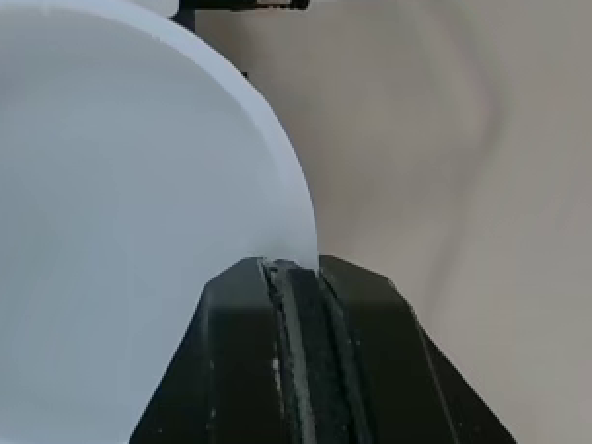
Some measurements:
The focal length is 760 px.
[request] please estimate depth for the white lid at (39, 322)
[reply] 105mm.
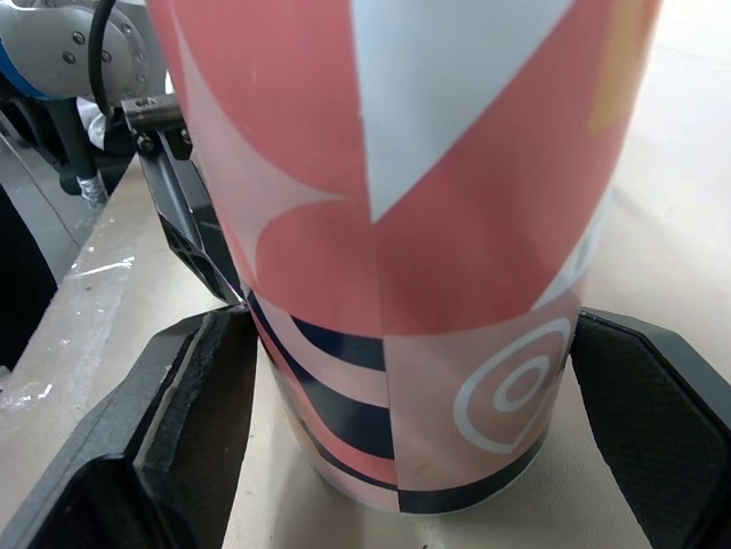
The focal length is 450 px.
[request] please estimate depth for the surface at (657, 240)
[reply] 150mm.
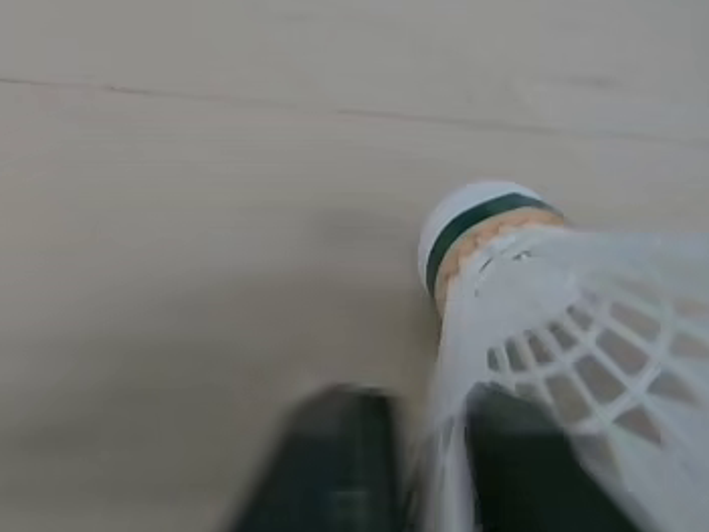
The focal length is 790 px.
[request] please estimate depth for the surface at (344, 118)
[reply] 179mm.
